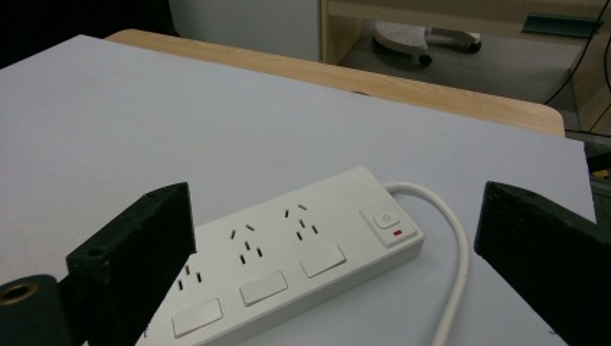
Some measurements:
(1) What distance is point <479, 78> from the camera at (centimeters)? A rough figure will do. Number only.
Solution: 154
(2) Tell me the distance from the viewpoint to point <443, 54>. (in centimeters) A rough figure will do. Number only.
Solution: 173
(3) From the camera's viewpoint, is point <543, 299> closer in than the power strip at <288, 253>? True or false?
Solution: True
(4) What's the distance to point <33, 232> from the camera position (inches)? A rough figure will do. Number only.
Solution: 11
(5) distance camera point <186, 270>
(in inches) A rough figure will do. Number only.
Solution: 9
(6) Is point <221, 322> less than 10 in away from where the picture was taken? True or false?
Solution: True
